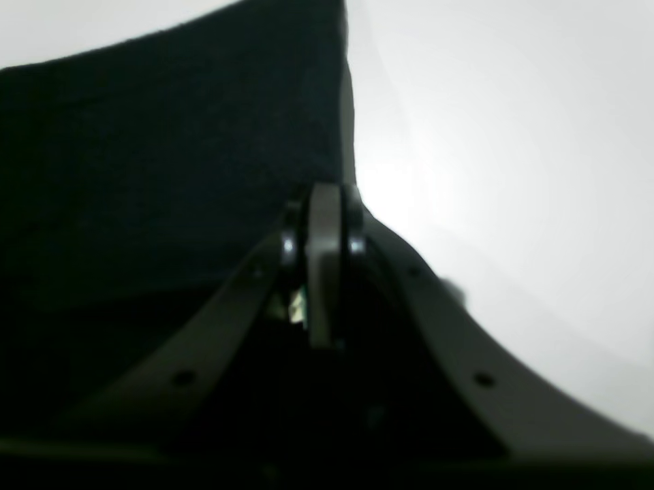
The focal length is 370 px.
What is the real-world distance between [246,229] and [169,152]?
0.042 meters

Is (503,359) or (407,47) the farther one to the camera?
(407,47)

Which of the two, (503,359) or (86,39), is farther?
(86,39)

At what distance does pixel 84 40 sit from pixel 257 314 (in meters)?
0.164

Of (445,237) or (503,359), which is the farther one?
(445,237)

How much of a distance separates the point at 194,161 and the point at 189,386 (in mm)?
102

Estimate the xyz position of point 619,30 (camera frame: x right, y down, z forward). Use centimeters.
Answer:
(10.3, -7.6, 12.9)

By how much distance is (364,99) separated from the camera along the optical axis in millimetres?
141

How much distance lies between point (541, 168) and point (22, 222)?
0.198m

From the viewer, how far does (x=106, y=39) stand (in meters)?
0.160

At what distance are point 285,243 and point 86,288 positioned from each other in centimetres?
9.7

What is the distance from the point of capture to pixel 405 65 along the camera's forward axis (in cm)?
14.0

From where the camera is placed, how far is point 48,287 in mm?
147

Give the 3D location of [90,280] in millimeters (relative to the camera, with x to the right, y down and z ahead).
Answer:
(-90, 13, 144)

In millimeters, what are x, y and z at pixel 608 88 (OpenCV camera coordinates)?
(99, -55, 129)

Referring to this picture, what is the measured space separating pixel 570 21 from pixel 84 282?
0.204m

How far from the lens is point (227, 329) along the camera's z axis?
0.069 metres

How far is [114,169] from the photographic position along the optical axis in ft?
0.472

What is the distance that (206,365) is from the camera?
0.061 meters

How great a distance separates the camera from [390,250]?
3.52 inches

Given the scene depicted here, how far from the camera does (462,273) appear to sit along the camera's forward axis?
0.135m
